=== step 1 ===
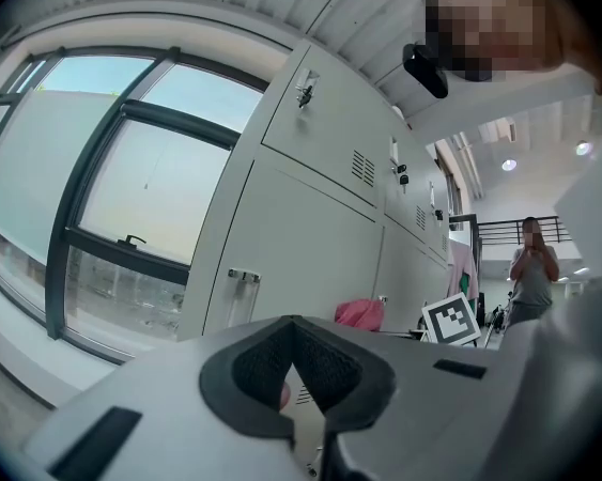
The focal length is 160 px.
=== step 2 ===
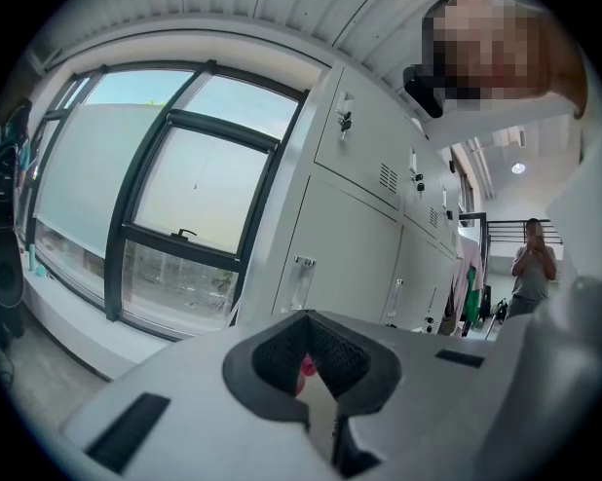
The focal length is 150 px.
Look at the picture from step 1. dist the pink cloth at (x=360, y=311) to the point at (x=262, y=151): 11 inches.
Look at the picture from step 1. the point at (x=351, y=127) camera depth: 12 inches.
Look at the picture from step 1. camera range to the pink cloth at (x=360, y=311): 10 inches.
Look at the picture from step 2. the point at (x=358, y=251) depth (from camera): 12 inches.
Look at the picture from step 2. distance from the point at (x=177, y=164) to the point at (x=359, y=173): 43 inches.
